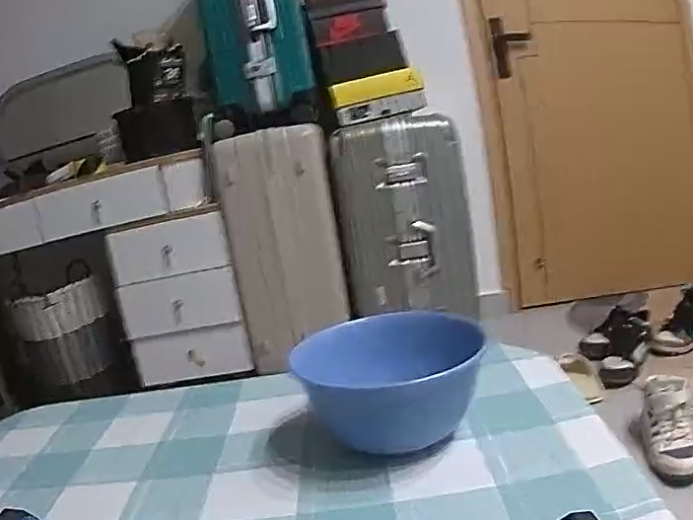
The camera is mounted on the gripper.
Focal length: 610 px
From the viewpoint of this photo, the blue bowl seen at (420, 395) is 43.2 cm away.
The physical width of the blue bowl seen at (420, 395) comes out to 13.2 cm.
